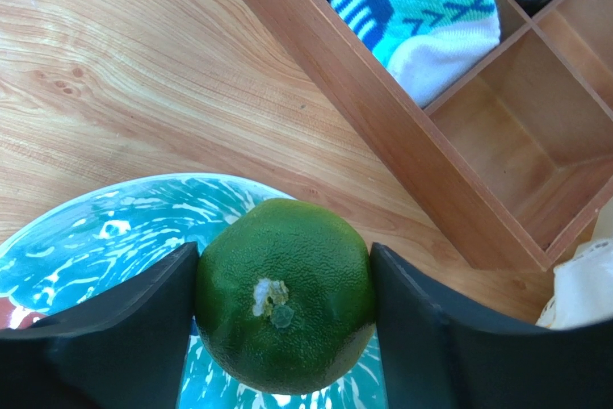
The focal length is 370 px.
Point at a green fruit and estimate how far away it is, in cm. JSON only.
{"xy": [285, 293], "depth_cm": 10.4}
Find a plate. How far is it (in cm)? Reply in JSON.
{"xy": [101, 237], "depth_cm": 16.5}
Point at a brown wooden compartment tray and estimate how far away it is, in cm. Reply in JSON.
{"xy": [517, 154], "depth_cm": 22.4}
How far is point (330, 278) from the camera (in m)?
0.108
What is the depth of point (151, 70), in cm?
20.1
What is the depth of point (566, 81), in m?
0.189
